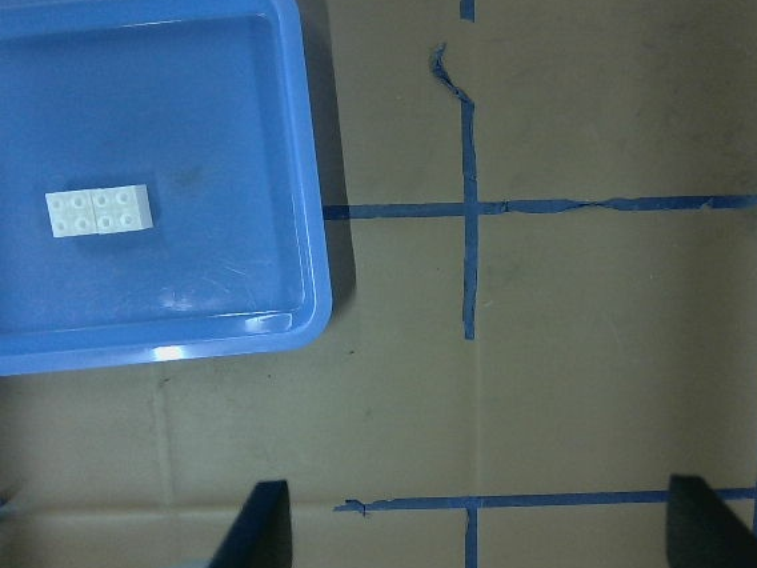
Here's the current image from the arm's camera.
Would you say the blue tray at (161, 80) is left or right of the gripper?
A. left
B. right
Answer: A.
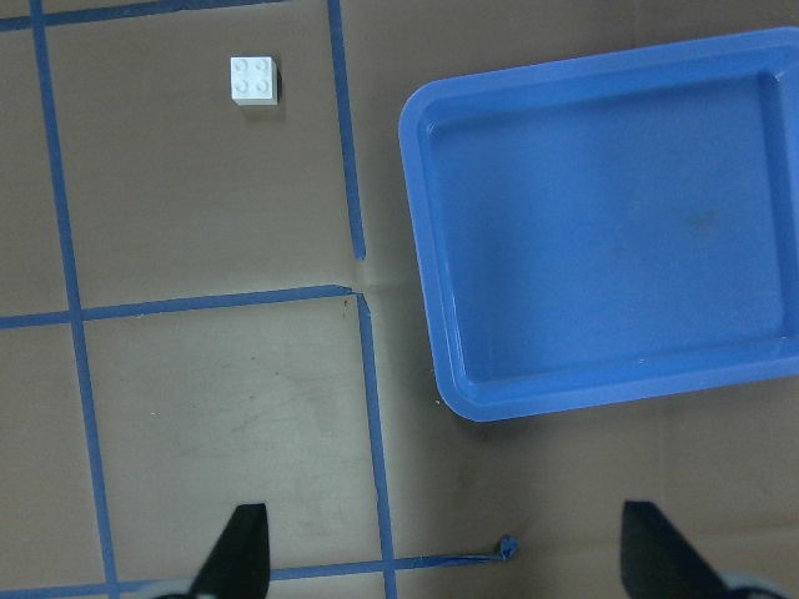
Would you say the blue tray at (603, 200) is left or right of the gripper?
A. left
B. right
Answer: B.
